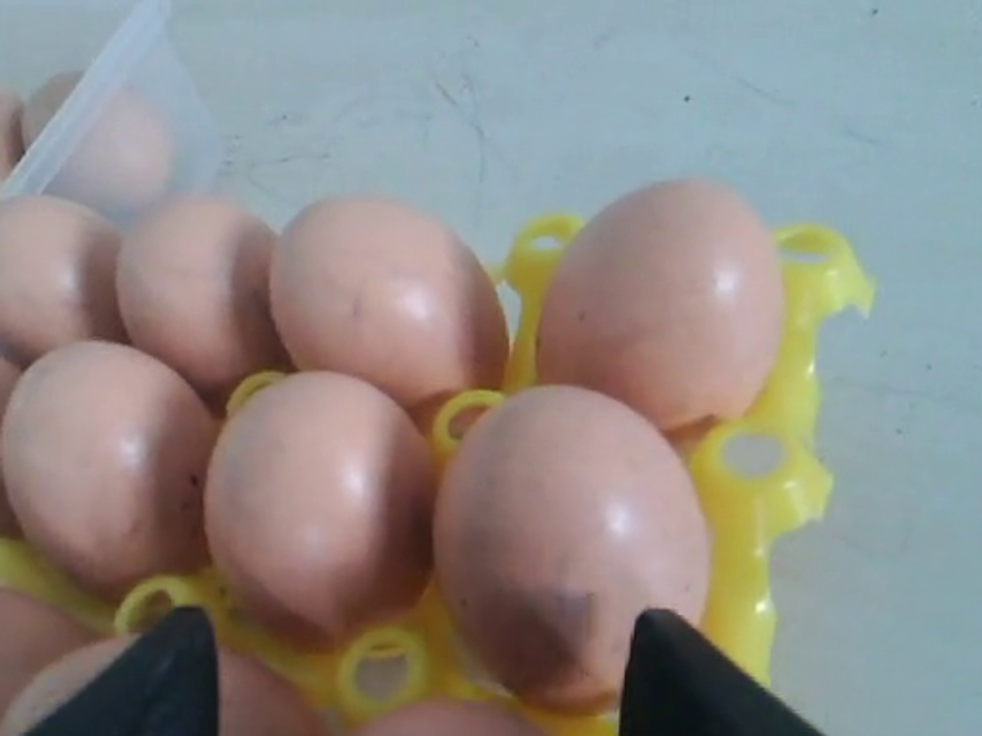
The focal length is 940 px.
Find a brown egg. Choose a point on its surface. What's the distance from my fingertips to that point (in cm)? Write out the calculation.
Where the fingertips would meet: pixel (424, 674), depth ≈ 12.0 cm
Brown egg: pixel (660, 318), depth ≈ 15.7 cm
Forward = object depth − fingertip depth = 15.7 − 12.0 = 3.7 cm
Right of the fingertips ≈ 3.9 cm
Down from the fingertips ≈ -4.9 cm
Distance = √(forward² + right² + down²) = √(3.7² + 3.9² + (-4.9)²) = 7.3 cm
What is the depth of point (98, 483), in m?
0.176
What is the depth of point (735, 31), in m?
0.291
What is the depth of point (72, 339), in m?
0.218
